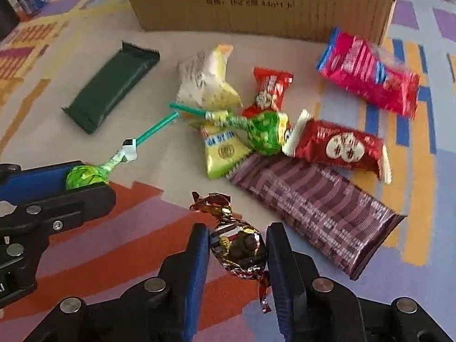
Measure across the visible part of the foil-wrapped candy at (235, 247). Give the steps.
True span ≈ 2.0 cm
Edges: (219, 261), (257, 230)
Span in pixels = √((257 − 219)² + (261 − 230)²) = 49 px
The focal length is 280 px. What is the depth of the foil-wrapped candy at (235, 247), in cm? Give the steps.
Depth = focal length × true span ÷ span in pixels = 280 × 2.0 ÷ 49 = 11.4 cm
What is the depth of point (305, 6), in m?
0.19
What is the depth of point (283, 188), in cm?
15.5
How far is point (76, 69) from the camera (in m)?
0.26
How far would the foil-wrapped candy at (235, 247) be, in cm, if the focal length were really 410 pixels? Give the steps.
Depth = focal length × true span ÷ span in pixels = 410 × 2.0 ÷ 49 = 16.7 cm
